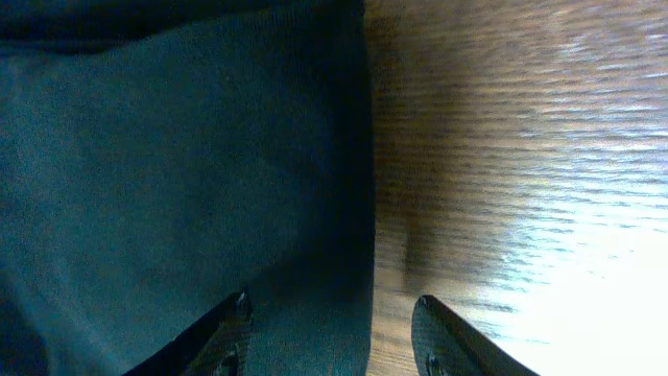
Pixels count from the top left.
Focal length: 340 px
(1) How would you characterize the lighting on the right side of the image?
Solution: The lower right area is overexposed by a strong, bright glare.
(2) What is the depth value of the spot at pixel column 516, row 330?
Solution: about 9.6 centimetres
(3) Find the distance between the spot at pixel column 52, row 272 and the camera.
Solution: about 15.8 centimetres
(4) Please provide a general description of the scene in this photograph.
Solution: A piece of dark, bluish-green cloth lies on a brown wooden surface, covering much of the left side of the view. The wood is exposed on the right, where bright light reflects from it. Two dark gripper tips extend into the view from the bottom edge.
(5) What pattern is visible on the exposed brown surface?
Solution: Streaky wood grain
(6) Which has more distance from the camera: the black fabric @ column 177, row 178 or the spot at pixel column 204, row 322?
Solution: the black fabric @ column 177, row 178
